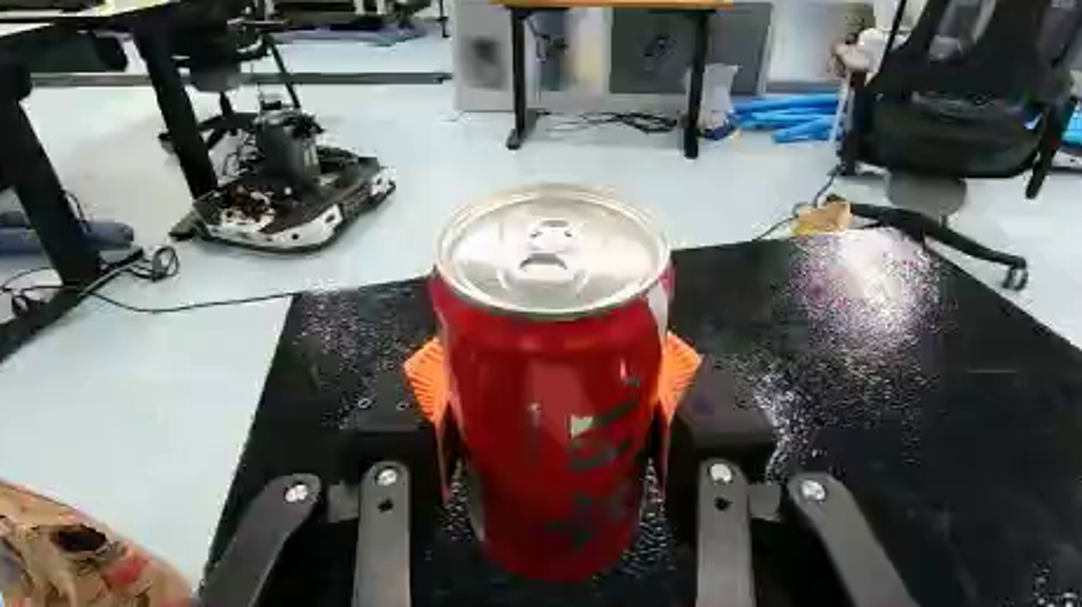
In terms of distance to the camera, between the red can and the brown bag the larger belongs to the brown bag.
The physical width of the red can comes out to 4.9cm.
